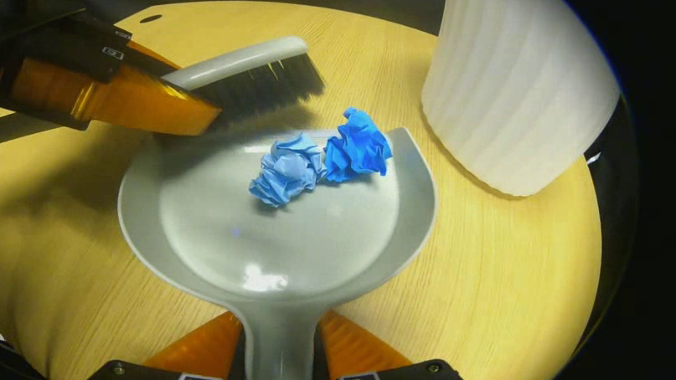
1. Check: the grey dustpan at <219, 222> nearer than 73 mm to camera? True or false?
false
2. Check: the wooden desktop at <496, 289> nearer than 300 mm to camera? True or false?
true
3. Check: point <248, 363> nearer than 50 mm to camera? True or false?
false
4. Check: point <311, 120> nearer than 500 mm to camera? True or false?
true
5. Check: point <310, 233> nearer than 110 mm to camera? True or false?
false
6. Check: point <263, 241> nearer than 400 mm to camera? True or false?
true
